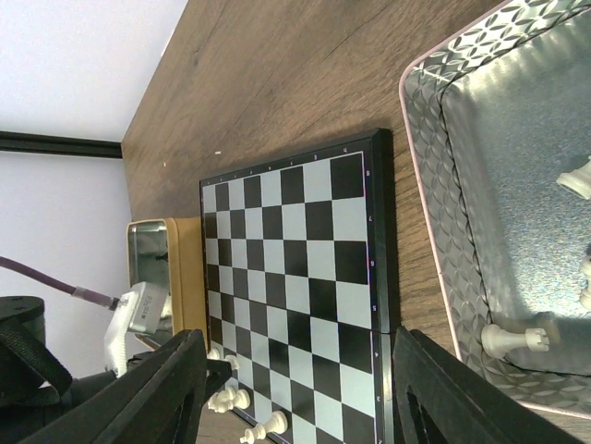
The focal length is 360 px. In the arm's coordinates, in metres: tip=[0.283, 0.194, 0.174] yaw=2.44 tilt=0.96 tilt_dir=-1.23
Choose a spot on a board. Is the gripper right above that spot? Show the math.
Board: pixel (300, 230)
Going straight down, the gripper lands at: (524, 283)
Gap right in the picture ≈ -0.167 m
Gap up in the picture ≈ 0.024 m
Picture right, in the arm's axes = (cos(yaw), sin(yaw)) = (cos(2.44), sin(2.44)) = (-0.764, 0.645)
Picture up, in the arm's axes = (-sin(yaw), cos(yaw)) = (-0.645, -0.764)
Move = gap right · picture right + gap up · picture up = -0.167 · (-0.764, 0.645) + 0.024 · (-0.645, -0.764) = (0.112, -0.126) m
New position = tip + move = (0.283, 0.194) + (0.112, -0.126) = (0.395, 0.068) m
Length of the move = √(0.112² + (-0.126)²) = 0.169 m
Lined up (within 0.02 m)? 0.169 ≥ 0.02, so no
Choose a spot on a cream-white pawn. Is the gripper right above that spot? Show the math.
Cream-white pawn: pixel (241, 401)
Going straight down, the gripper lands at: (524, 283)
Gap right in the picture ≈ -0.261 m
Gap up in the picture ≈ -0.163 m
Picture right, in the arm's axes = (cos(yaw), sin(yaw)) = (cos(2.44), sin(2.44)) = (-0.764, 0.645)
Picture up, in the arm's axes = (-sin(yaw), cos(yaw)) = (-0.645, -0.764)
Move = gap right · picture right + gap up · picture up = -0.261 · (-0.764, 0.645) + (-0.163) · (-0.645, -0.764) = (0.305, -0.044) m
New position = tip + move = (0.283, 0.194) + (0.305, -0.044) = (0.588, 0.150) m
Length of the move = √(0.305² + (-0.044)²) = 0.308 m
Lined up (within 0.02 m)? 0.308 ≥ 0.02, so no
